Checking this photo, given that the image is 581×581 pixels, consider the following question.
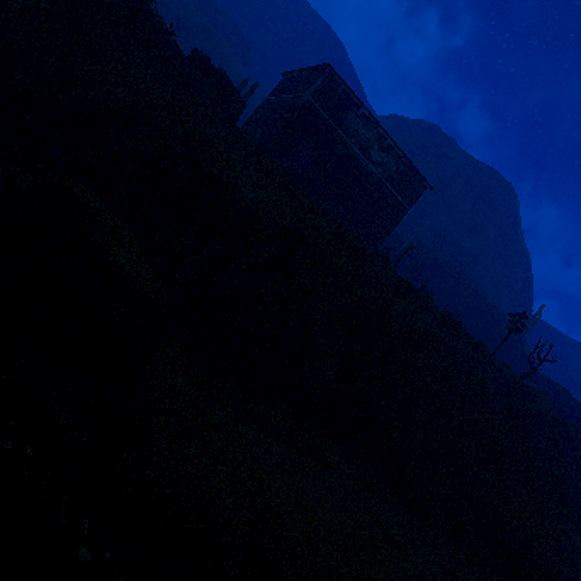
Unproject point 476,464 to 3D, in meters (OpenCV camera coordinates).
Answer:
(6.78, 6.30, 18.39)

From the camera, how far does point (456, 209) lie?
220ft

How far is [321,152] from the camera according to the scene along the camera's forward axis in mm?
33339

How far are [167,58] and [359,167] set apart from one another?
14.6 meters

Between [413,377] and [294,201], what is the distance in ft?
24.9

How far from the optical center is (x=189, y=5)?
62492mm

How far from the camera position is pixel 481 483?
58.8 feet

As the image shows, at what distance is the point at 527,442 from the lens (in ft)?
69.5

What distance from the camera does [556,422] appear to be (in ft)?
81.4

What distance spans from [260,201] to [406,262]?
3692 cm

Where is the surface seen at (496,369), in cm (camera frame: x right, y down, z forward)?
(981, 372, 2405)

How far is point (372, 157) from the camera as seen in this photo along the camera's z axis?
34432 millimetres

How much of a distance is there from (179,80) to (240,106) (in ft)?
15.2

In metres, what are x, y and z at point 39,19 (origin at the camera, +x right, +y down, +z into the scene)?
(-6.35, -7.12, 16.44)

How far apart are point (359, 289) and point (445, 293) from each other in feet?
112

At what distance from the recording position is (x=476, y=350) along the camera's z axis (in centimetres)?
2408

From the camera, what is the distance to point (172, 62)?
23.2 meters

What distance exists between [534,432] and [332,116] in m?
21.4
